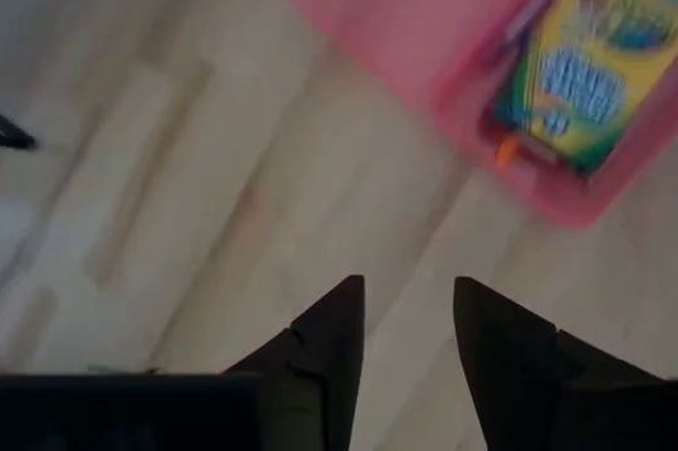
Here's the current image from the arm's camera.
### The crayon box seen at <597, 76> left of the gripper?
No.

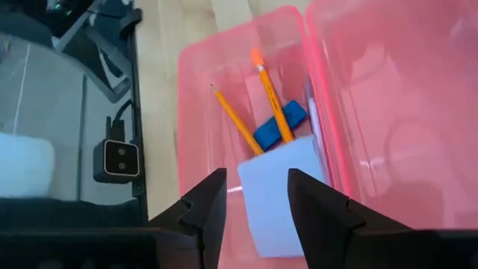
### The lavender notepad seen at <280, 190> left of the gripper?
No.

